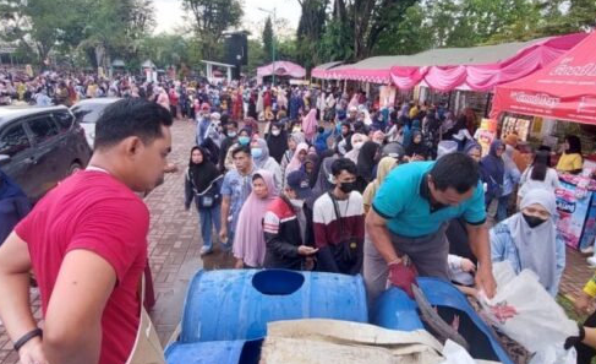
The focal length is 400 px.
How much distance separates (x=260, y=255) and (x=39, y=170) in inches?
187

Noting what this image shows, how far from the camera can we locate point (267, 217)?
351cm

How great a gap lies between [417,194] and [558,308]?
1.08 m

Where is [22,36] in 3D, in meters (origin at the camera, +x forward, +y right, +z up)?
(49.69, -33.89, 17.98)

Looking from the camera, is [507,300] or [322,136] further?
[322,136]

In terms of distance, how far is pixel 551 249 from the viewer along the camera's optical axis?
3.31 m

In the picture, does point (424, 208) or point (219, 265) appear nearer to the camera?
point (424, 208)

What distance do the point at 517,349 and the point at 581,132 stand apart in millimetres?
9504

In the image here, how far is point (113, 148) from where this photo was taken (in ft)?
4.15

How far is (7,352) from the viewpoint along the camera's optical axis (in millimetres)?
3669

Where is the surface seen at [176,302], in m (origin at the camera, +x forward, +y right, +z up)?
(4.55, -1.36, -1.35)

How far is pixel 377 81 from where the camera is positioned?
50.9 ft

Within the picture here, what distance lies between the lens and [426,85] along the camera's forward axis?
429 inches

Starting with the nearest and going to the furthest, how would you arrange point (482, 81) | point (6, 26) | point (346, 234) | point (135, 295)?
point (135, 295), point (346, 234), point (482, 81), point (6, 26)

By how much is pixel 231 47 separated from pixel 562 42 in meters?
35.5

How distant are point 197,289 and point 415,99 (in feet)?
58.7

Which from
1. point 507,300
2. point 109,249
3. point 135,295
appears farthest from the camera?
point 507,300

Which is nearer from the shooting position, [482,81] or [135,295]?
[135,295]

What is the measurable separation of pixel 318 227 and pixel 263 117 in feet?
51.3

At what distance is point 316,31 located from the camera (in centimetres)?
2742

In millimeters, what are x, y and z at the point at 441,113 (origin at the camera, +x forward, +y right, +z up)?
(14477, 5201, 2493)

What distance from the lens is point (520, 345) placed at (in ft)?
8.05

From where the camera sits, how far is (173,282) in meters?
4.98
